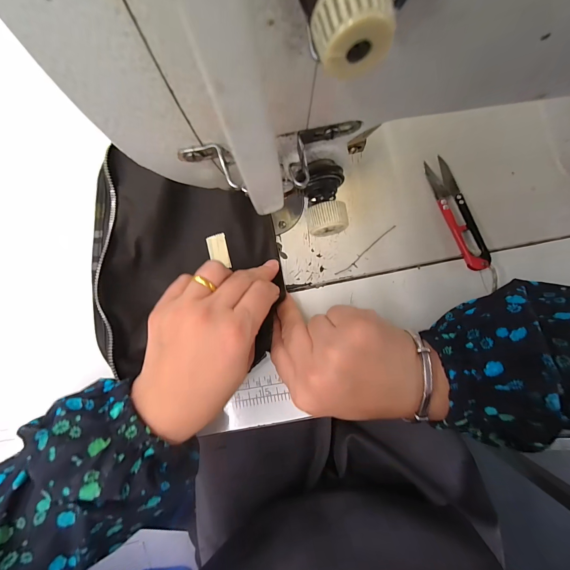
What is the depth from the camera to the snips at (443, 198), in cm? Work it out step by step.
Edge pixels: (437, 156), (489, 267)
Real span across the line of sight ≈ 10.9 cm
Span in the image = √((489 - 437)² + (267 - 156)²) = 123 px
Focal length ≈ 290 px
Distance from the camera = focal length · real span / span in the image = 290 · 10.9 / 123 = 25.7 cm
